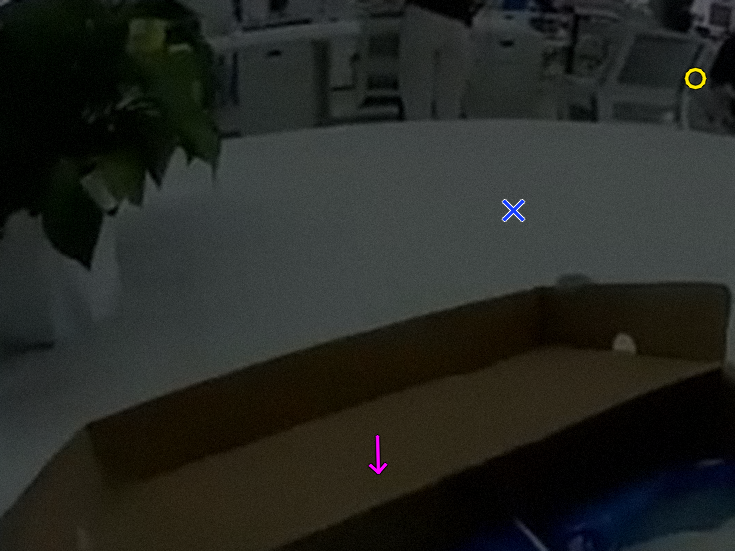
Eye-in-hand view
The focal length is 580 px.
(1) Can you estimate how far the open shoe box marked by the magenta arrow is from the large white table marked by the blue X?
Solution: 450 millimetres
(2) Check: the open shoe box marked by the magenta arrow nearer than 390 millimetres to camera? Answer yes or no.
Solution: Yes
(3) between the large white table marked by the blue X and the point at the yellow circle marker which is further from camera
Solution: The point at the yellow circle marker
